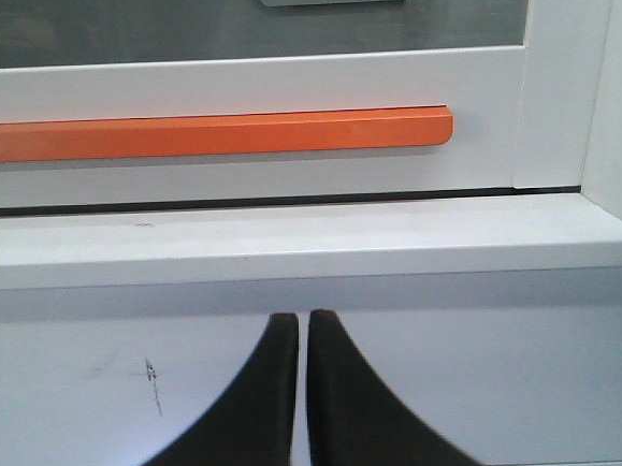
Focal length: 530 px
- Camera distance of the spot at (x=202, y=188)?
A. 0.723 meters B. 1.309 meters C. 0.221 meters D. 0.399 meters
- D
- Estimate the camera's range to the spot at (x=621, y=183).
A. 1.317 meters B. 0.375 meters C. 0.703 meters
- B
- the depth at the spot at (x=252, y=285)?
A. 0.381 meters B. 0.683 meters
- A
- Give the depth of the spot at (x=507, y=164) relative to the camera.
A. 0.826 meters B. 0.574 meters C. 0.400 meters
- C
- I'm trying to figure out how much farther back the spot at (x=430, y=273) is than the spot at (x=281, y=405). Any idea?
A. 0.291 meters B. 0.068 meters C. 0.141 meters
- A
